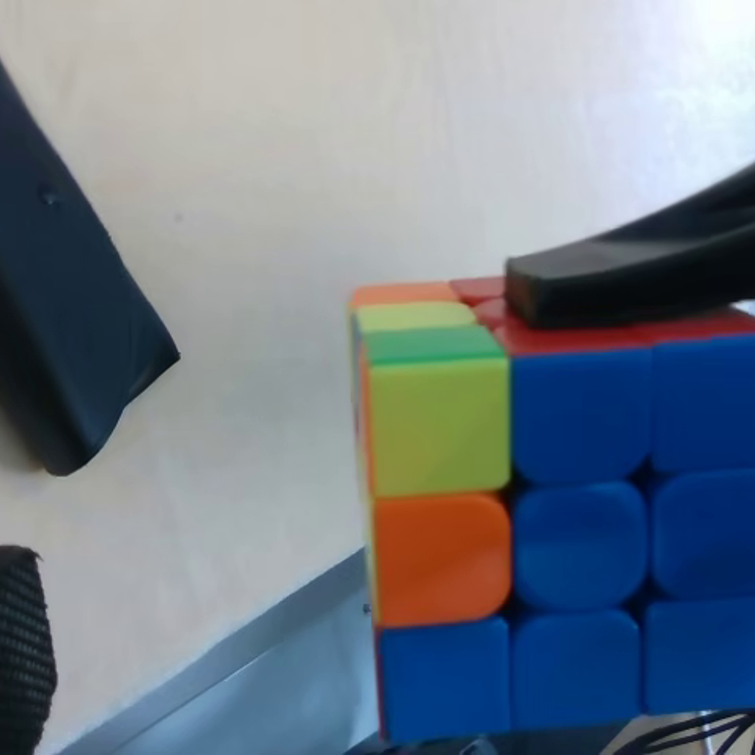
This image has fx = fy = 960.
<question>How far would the fingers have to move in a straight line to touch the cube?</question>
<answer>2.4 centimeters</answer>
<question>Quick check: fingertips to the long black pouch, along the approach axis, how far?</question>
<answer>22.9 centimeters</answer>
<question>How far should the hand move laterally to line up with the long black pouch?</question>
<answer>13.4 centimeters to the left</answer>
